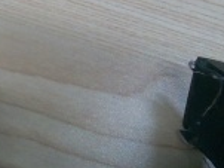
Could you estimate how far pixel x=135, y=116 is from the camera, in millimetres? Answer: 110 mm
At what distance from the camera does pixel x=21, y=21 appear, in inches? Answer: 4.5 in
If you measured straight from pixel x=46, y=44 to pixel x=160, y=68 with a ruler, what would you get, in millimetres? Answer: 41 mm
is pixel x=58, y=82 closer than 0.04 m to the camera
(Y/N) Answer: N
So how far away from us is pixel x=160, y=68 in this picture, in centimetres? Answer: 11.9 cm
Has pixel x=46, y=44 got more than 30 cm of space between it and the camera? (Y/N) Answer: N
